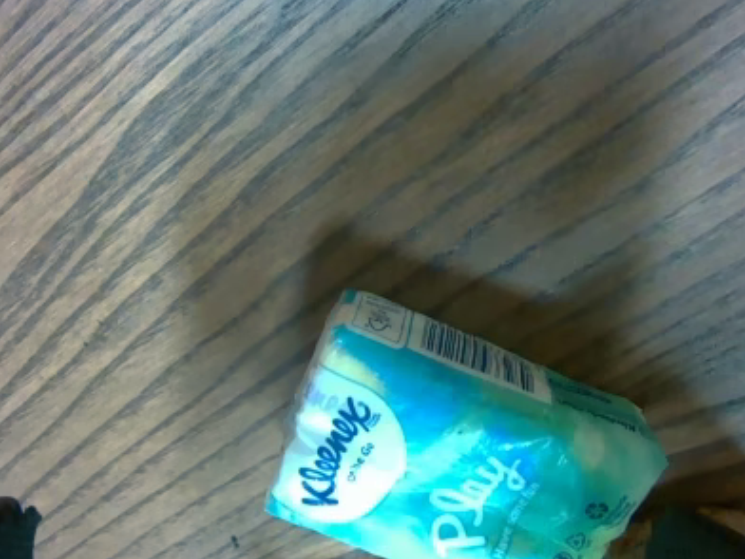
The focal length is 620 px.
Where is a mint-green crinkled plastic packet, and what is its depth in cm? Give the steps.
Position in the image: (468, 464)
Opposite edges: (299, 395), (623, 529)
Size in pixels = sqrt((623 - 299)^2 + (529 - 395)^2) = 351 px
Real size: about 7.4 cm
Distance = focal length * real size / size in pixels = 620 * 7.4 / 351 = 13.1 cm
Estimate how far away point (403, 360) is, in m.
0.12
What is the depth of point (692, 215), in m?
0.13
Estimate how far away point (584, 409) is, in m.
0.13
